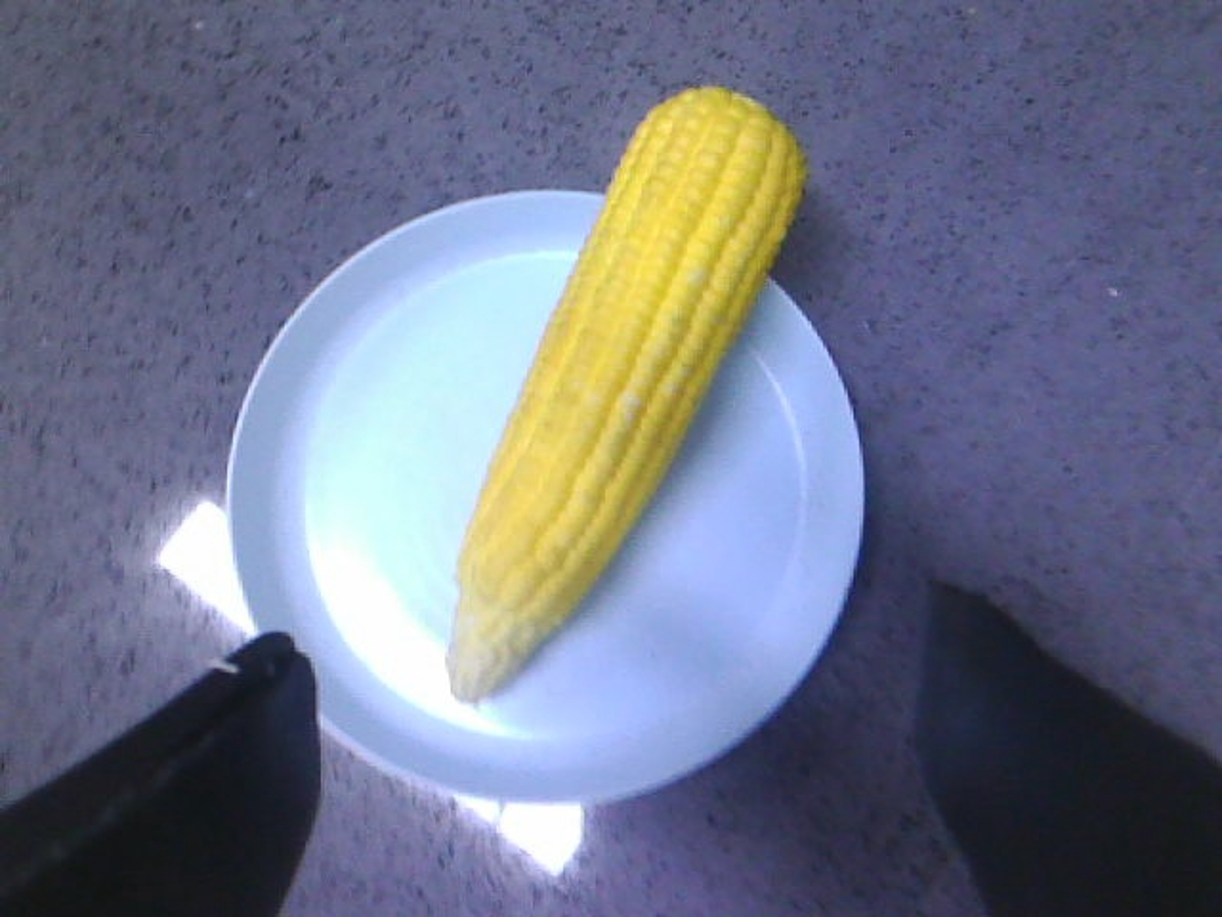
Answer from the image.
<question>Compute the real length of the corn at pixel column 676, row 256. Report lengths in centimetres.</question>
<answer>18.0</answer>
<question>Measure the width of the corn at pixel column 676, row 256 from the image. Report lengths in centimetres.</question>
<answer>4.5</answer>
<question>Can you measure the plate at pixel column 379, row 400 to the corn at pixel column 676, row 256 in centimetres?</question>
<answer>11.1</answer>
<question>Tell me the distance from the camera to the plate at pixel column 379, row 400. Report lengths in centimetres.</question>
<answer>29.6</answer>
